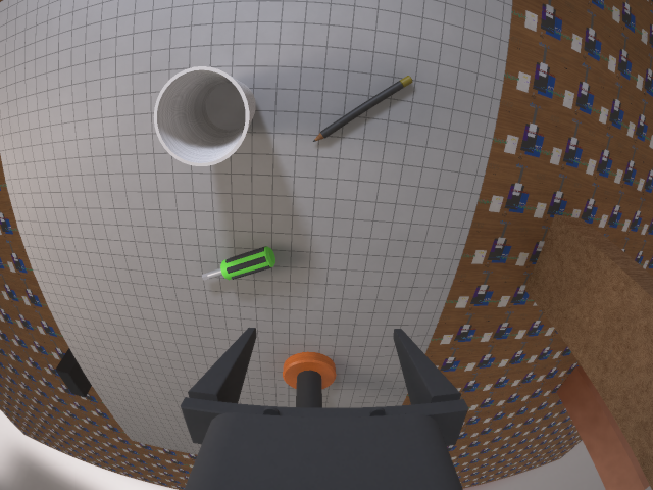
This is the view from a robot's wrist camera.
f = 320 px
range to the screwdriver at pixel column 244, row 264 ... 0.381 metres
nearer to lens (the surface at column 608, row 281 / the pen at pixel column 364, row 107) ... the pen at pixel column 364, row 107
est. distance the screwdriver at pixel column 244, row 264 to the pen at pixel column 364, row 107 ... 0.230 metres
the cup at pixel column 203, row 115 range from camera ... 0.305 metres
